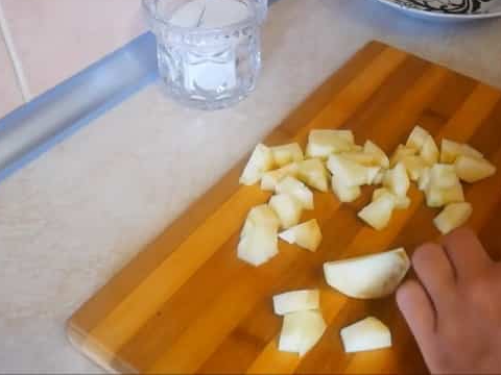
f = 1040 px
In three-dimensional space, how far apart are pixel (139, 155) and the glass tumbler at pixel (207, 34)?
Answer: 3.8 in
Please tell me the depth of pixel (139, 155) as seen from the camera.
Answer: 28.4 in
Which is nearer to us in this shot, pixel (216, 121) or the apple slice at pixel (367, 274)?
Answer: the apple slice at pixel (367, 274)
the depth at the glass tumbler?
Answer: 28.3 in
